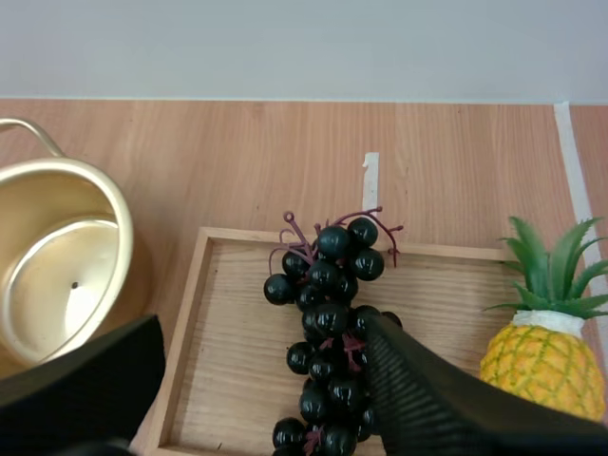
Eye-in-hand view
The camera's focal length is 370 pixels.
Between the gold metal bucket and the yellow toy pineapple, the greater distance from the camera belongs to the gold metal bucket.
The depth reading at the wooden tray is 0.253 metres.
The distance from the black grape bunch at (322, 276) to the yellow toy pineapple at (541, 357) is 0.122 metres.
